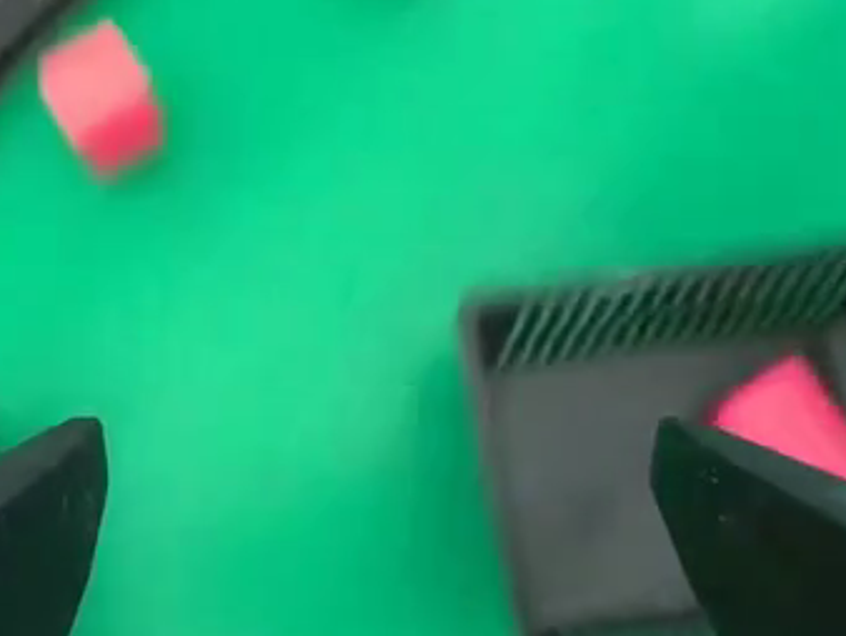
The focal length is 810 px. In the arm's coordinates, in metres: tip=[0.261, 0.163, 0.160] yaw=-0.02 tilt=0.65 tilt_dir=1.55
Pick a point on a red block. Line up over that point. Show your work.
Red block: pixel (93, 81)
Where the gripper would land: (337, 532)
Error right in the image ≈ -0.083 m
Error up in the image ≈ 0.147 m
Image right, in the arm's axes = (cos(yaw), sin(yaw)) = (cos(-0.02), sin(-0.02)) = (1.000, -0.020)
Image up, in the arm's axes = (-sin(yaw), cos(yaw)) = (0.020, 1.000)
Move = error right × image right + error up × image up = -0.083 × (1.000, -0.020) + 0.147 × (0.020, 1.000) = (-0.080, 0.149) m
Goal = tip + move = (0.261, 0.163) + (-0.080, 0.149) = (0.181, 0.312) m
Distance to move = √((-0.080)² + 0.149²) = 0.169 m
Lined up already (within 0.02 m)? 0.169 ≥ 0.02, so no
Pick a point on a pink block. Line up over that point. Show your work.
Pink block: pixel (779, 411)
Where the gripper would land: (337, 532)
Error right in the image ≈ 0.139 m
Error up in the image ≈ 0.036 m
Image right, in the arm's axes = (cos(yaw), sin(yaw)) = (cos(-0.02), sin(-0.02)) = (1.000, -0.020)
Image up, in the arm's axes = (-sin(yaw), cos(yaw)) = (0.020, 1.000)
Move = error right × image right + error up × image up = 0.139 × (1.000, -0.020) + 0.036 × (0.020, 1.000) = (0.140, 0.033) m
Goal = tip + move = (0.261, 0.163) + (0.140, 0.033) = (0.401, 0.196) m
Distance to move = √(0.140² + 0.033²) = 0.144 m
Lined up already (within 0.02 m)? 0.144 ≥ 0.02, so no
